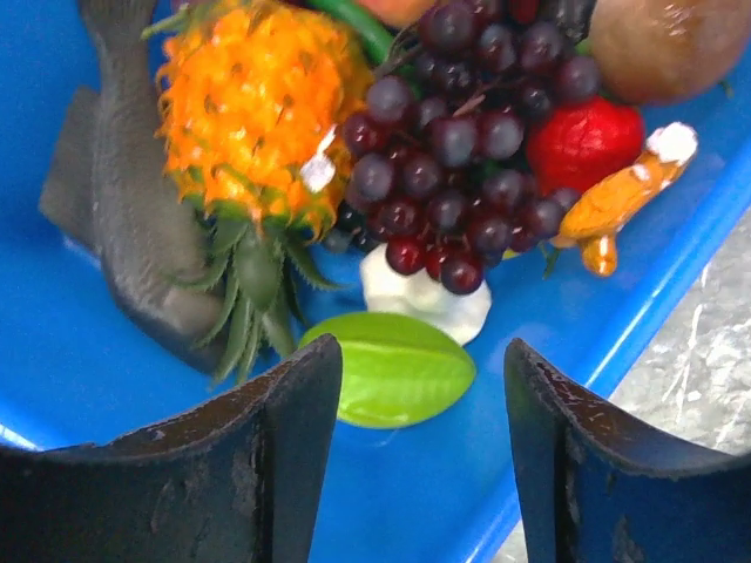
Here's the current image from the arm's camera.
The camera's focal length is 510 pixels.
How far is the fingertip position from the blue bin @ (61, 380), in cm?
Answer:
16.4
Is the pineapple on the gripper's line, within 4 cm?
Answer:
No
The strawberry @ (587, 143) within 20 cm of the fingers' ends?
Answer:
Yes
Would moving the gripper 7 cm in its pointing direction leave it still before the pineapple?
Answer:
Yes
